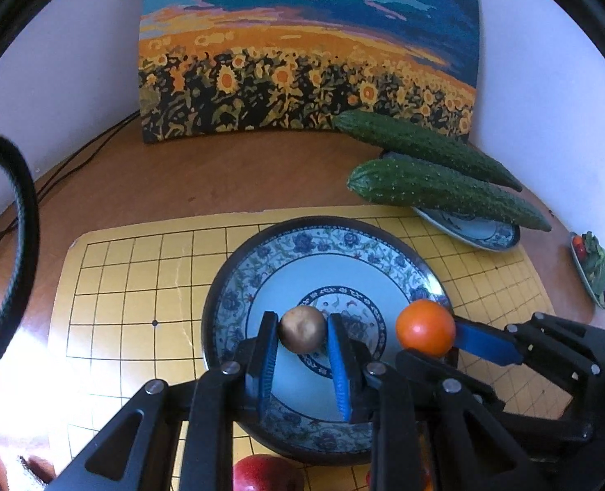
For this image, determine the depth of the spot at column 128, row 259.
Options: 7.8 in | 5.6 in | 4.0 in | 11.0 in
5.6 in
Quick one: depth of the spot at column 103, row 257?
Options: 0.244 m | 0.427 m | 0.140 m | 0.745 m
0.140 m
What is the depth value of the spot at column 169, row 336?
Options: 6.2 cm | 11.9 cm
11.9 cm
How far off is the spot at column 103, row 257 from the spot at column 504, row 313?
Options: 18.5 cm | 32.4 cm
32.4 cm
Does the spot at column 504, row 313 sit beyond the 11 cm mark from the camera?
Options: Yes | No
Yes
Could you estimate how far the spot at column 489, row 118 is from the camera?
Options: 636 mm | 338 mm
338 mm
